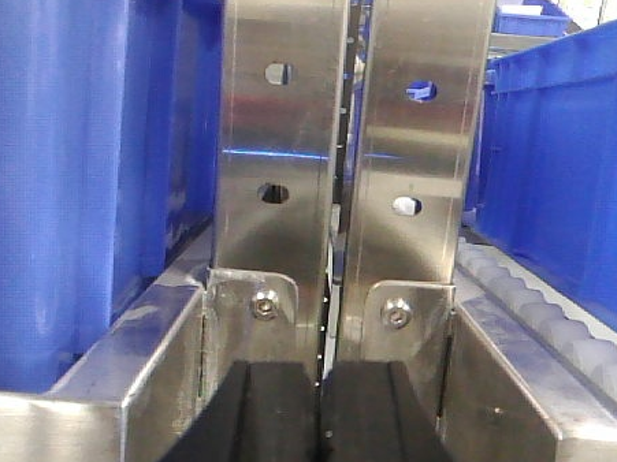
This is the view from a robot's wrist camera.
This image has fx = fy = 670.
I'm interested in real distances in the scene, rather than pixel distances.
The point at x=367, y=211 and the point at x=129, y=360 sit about 11.7 centimetres from each other.
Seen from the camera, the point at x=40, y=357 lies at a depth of 22.7 centimetres.
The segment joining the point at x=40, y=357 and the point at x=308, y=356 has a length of 11.8 centimetres.
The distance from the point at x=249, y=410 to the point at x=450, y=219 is 19.2 centimetres.
